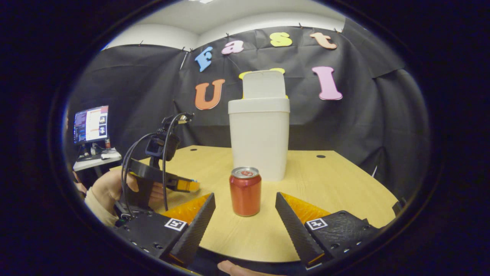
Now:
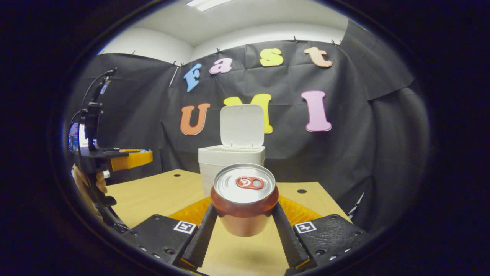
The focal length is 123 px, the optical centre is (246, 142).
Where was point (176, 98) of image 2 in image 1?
[188, 78]
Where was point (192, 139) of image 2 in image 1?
[208, 113]
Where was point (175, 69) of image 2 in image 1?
[185, 54]
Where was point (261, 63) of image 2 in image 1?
[272, 44]
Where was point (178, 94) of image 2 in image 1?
[191, 75]
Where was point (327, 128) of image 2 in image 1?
[338, 97]
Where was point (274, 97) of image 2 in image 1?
[287, 71]
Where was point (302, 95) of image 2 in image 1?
[313, 69]
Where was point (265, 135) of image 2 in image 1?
hidden
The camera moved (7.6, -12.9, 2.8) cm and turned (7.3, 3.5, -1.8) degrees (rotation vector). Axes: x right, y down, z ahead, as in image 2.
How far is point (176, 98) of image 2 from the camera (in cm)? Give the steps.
In image 1: (188, 78)
Lens distortion: too large to triangulate
Estimated depth ≈ 100.4 cm
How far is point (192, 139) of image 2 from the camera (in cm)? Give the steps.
In image 1: (208, 113)
Lens distortion: too large to triangulate
Estimated depth ≈ 92.2 cm
